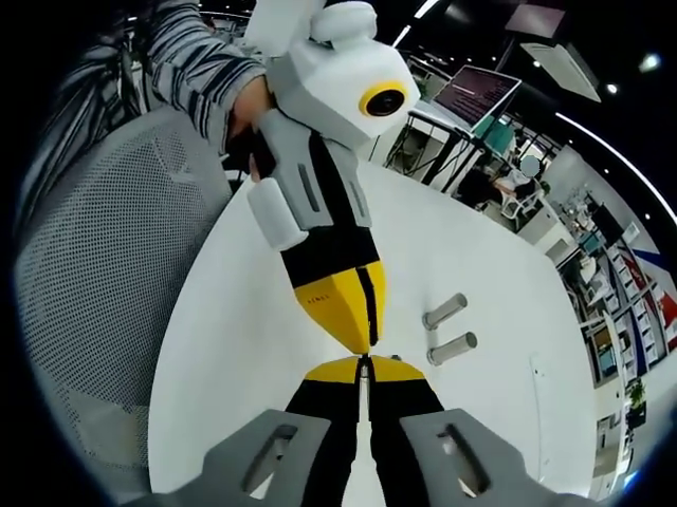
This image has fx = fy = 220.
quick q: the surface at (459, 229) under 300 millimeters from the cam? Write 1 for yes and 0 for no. 0
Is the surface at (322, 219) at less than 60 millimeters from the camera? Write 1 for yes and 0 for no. 0
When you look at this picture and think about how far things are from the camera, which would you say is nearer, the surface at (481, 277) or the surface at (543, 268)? the surface at (481, 277)
